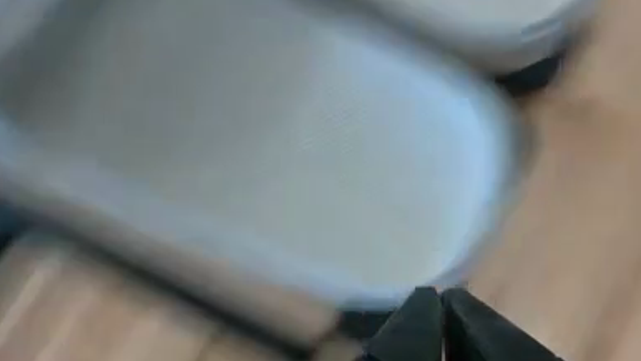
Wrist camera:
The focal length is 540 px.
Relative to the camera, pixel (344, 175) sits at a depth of 6 inches.
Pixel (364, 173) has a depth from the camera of 6 inches.
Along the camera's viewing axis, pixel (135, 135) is 7 inches out.
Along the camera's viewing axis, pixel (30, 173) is 7 inches out.
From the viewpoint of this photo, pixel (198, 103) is 7 inches away.
